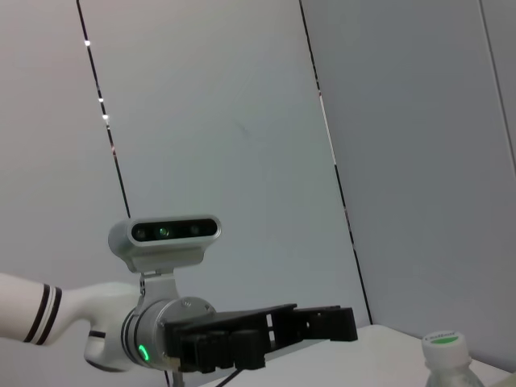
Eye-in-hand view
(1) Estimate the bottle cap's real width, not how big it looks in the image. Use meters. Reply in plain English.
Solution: Roughly 0.030 m.
